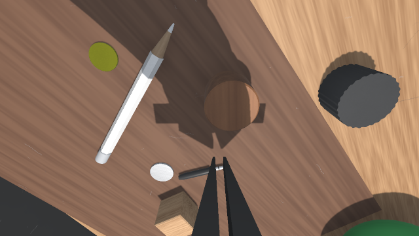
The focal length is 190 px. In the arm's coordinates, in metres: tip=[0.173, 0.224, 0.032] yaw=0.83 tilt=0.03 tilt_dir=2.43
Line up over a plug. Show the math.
Plug: at (197, 173)
Spot straight below the gripper: (218, 148)
Offset right in the image ~ -0.020 m
Offset up in the image ~ -0.027 m
Image right, in the arm's axes = (cos(yaw), sin(yaw)) = (cos(0.83), sin(0.83)) = (0.675, 0.738)
Image up, in the arm's axes = (-sin(yaw), cos(yaw)) = (-0.738, 0.675)
Move = offset right * image right + offset up * image up = -0.020 * (0.675, 0.738) + (-0.027) * (-0.738, 0.675) = (0.006, -0.033) m
Target = tip + move = (0.173, 0.224) + (0.006, -0.033) = (0.179, 0.191) m
Distance to move = sqrt(0.006**2 + (-0.033)**2) = 0.034 m
Already lined up (within 0.02 m)? 0.034 >= 0.02, so no
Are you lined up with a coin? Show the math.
Coin: at (161, 172)
Spot straight below the gripper: (218, 148)
Offset right in the image ~ -0.058 m
Offset up in the image ~ -0.029 m
Image right, in the arm's axes = (cos(yaw), sin(yaw)) = (cos(0.83), sin(0.83)) = (0.675, 0.738)
Image up, in the arm's axes = (-sin(yaw), cos(yaw)) = (-0.738, 0.675)
Move = offset right * image right + offset up * image up = -0.058 * (0.675, 0.738) + (-0.029) * (-0.738, 0.675) = (-0.018, -0.062) m
Target = tip + move = (0.173, 0.224) + (-0.018, -0.062) = (0.155, 0.162) m
Distance to move = sqrt((-0.018)**2 + (-0.062)**2) = 0.065 m
Lined up (within 0.02 m)? 0.065 >= 0.02, so no
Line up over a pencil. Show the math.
Pencil: at (134, 97)
Spot straight below the gripper: (218, 148)
Offset right in the image ~ -0.069 m
Offset up in the image ~ 0.059 m
Image right, in the arm's axes = (cos(yaw), sin(yaw)) = (cos(0.83), sin(0.83)) = (0.675, 0.738)
Image up, in the arm's axes = (-sin(yaw), cos(yaw)) = (-0.738, 0.675)
Move = offset right * image right + offset up * image up = -0.069 * (0.675, 0.738) + 0.059 * (-0.738, 0.675) = (-0.090, -0.011) m
Target = tip + move = (0.173, 0.224) + (-0.090, -0.011) = (0.083, 0.213) m
Distance to move = sqrt((-0.090)**2 + (-0.011)**2) = 0.091 m
Already lined up (within 0.02 m)? 0.091 >= 0.02, so no
